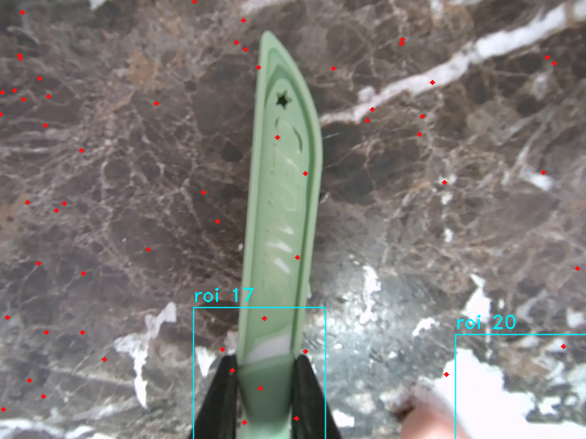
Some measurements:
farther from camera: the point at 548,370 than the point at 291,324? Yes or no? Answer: Yes.
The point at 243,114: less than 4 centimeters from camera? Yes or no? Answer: No.
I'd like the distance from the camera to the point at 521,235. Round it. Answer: 10 centimeters.
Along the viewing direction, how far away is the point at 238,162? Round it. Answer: 9 centimeters.
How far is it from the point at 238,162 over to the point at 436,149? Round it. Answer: 6 centimeters.
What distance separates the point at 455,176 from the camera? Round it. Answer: 9 centimeters.
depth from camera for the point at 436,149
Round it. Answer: 9 centimeters.
